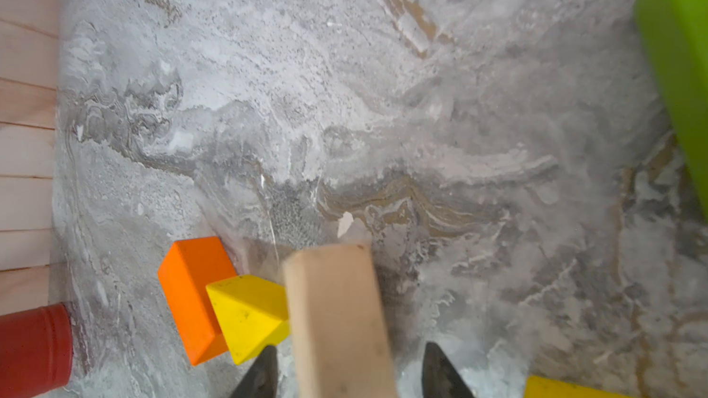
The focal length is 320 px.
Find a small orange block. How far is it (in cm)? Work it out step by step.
Pixel: (195, 263)
Opposite edges: (184, 240), (225, 351)
Apparent size = sqrt((225 - 184)^2 + (351 - 240)^2) = 118 px
Real size ≈ 6.2 cm
Depth = focal length * real size / apparent size = 320 * 6.2 / 118 = 16.8 cm
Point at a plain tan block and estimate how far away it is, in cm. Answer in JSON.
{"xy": [344, 360], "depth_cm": 10.8}
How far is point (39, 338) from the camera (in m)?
0.35
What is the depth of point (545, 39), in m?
0.11
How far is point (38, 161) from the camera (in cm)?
43.8
